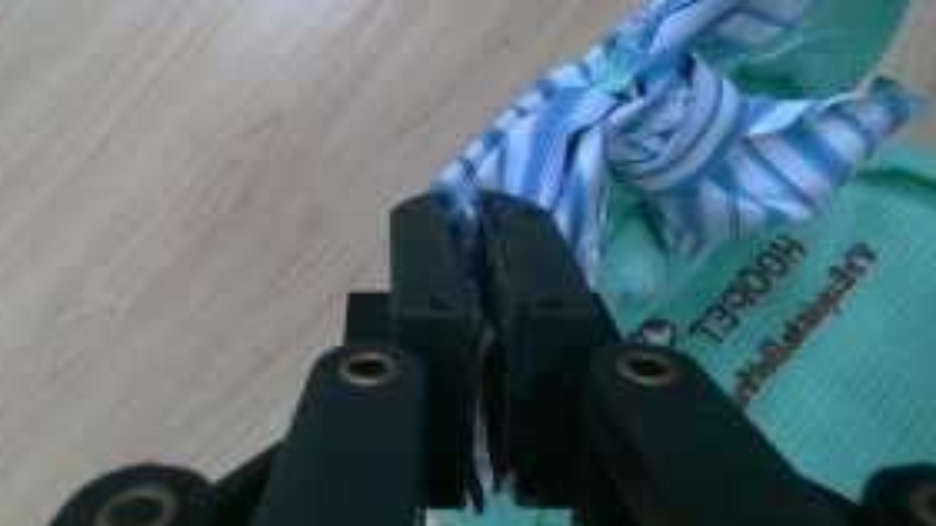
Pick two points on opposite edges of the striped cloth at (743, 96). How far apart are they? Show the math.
Physical size ≈ 4.4 cm
Endpoints: (653, 0), (833, 192)
Size in the image = √((833 - 653)² + (192 - 0)²) = 263 px
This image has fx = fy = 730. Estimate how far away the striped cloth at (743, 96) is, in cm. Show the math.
Depth = focal length · physical size / size in the image = 730 · 4.4 / 263 = 12.2 cm
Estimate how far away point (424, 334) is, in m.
0.077
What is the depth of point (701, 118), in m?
0.101
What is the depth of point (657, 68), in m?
0.105
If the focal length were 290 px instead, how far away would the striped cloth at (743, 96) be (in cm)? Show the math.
Depth = focal length · physical size / size in the image = 290 · 4.4 / 263 = 4.9 cm
